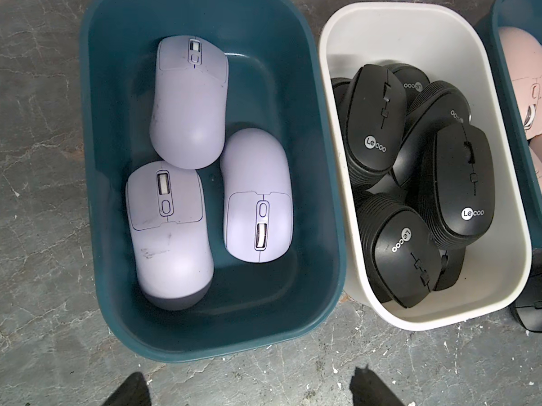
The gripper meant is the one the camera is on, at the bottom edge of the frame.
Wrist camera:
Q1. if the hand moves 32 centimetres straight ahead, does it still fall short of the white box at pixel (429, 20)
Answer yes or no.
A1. no

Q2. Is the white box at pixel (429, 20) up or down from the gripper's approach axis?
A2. It's up in the gripper's frame.

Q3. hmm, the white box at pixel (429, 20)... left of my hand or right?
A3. Right, as far as I can tell.

